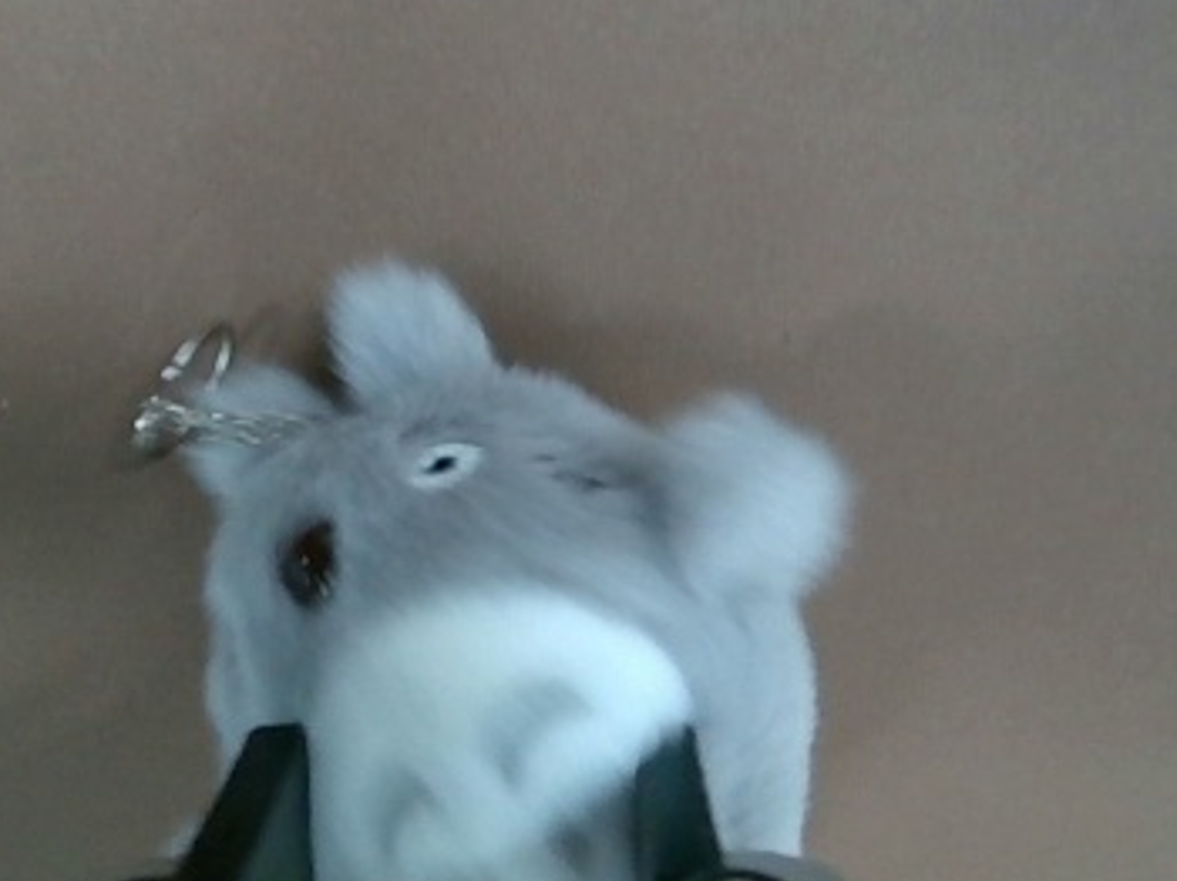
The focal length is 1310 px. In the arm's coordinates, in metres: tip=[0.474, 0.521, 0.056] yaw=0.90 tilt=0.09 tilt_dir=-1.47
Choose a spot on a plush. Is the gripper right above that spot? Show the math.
Plush: at (492, 583)
Going straight down, the gripper lands at: (469, 791)
Offset right in the picture ≈ 0.004 m
Offset up in the picture ≈ 0.032 m
Picture right, in the arm's axes = (cos(yaw), sin(yaw)) = (cos(0.90), sin(0.90)) = (0.622, 0.783)
Picture up, in the arm's axes = (-sin(yaw), cos(yaw)) = (-0.783, 0.622)
Move = offset right * picture right + offset up * picture up = 0.004 * (0.622, 0.783) + 0.032 * (-0.783, 0.622) = (-0.023, 0.023) m
Goal = tip + move = (0.474, 0.521) + (-0.023, 0.023) = (0.451, 0.544) m
Length of the move = sqrt((-0.023)^2 + 0.023^2) = 0.033 m
Lined up (within 0.02 m)? 0.033 >= 0.02, so no
